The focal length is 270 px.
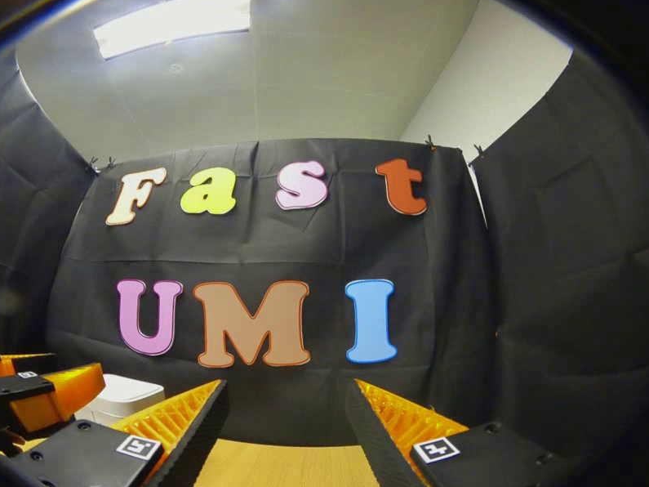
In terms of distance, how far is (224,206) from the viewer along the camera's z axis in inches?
37.45

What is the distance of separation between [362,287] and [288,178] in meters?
0.533

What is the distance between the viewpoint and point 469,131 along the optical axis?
135.2cm

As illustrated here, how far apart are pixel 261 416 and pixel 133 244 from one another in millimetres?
870

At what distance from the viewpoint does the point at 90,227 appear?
3.001ft

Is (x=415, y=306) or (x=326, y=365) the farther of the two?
(x=415, y=306)

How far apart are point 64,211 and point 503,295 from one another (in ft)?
6.415

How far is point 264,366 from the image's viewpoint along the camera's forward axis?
706 millimetres

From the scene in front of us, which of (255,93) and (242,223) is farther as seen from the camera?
(255,93)

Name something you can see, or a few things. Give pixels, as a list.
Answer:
- bin (128, 395)

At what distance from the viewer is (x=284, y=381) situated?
69.4 cm

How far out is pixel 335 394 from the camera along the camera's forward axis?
0.687 meters

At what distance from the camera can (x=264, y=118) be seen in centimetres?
215.7

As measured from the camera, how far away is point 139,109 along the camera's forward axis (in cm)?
166.1

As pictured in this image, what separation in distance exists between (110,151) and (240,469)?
3.213 m

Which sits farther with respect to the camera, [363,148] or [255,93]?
[255,93]

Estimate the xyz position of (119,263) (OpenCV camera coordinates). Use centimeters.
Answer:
(-79.4, 5.5, 83.0)

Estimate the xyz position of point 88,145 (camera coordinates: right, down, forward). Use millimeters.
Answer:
(-2361, -1350, 1832)
